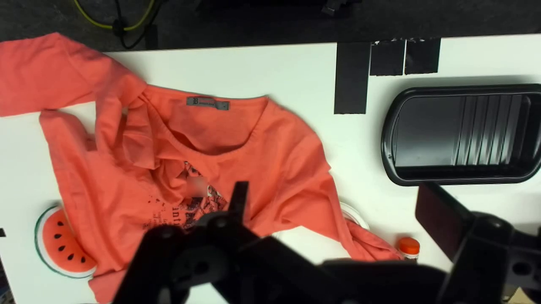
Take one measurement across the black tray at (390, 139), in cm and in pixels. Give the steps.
Actual size ≈ 15.3 cm
Opposite edges: (460, 86), (462, 184)
Apparent size = √((462 − 460)² + (184 − 86)²) = 98 px
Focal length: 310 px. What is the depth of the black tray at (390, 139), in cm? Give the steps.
Depth = focal length × actual size ÷ apparent size = 310 × 15.3 ÷ 98 = 48.4 cm
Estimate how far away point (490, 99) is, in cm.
46.6
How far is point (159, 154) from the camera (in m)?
0.481
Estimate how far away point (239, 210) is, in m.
0.127
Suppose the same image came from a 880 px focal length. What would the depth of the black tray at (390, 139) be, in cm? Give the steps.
Depth = focal length × actual size ÷ apparent size = 880 × 15.3 ÷ 98 = 137.4 cm
